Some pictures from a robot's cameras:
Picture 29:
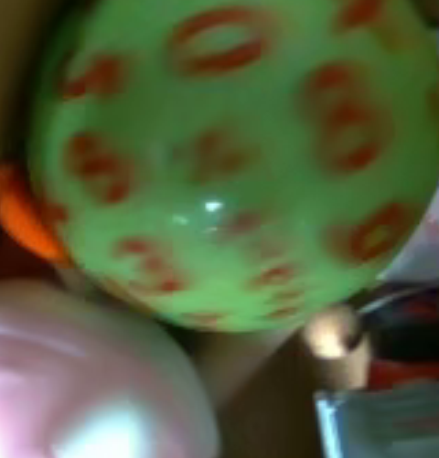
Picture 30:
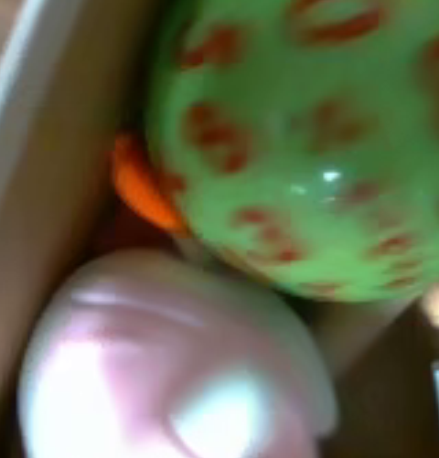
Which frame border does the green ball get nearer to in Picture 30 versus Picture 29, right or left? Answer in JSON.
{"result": "right"}

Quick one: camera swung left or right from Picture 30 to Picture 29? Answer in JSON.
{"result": "right"}

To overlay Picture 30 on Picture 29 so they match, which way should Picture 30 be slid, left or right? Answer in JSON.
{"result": "left"}

